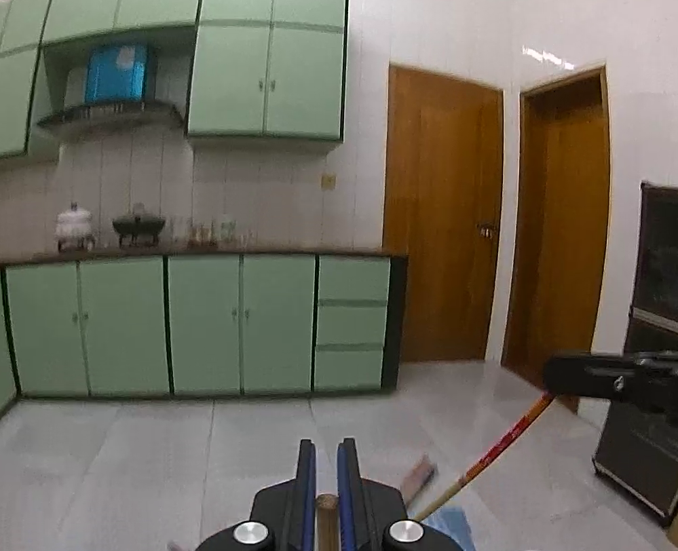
Prompt: Which lies at a shorter distance from the camera: pixel (33, 521) or the black cabinet at (651, 450)?
Response: pixel (33, 521)

Prompt: I'm trying to tell which is farther from the camera, pixel (555, 262) or pixel (243, 546).
Response: pixel (555, 262)

Prompt: I'd like to know the distance between the black cabinet at (651, 450) and pixel (271, 516). Measure in centimetres.
Response: 173 cm

Prompt: How far apart, point to point, are pixel (33, 521) and pixel (243, 546)? Measure in centimetres.
Response: 150 cm

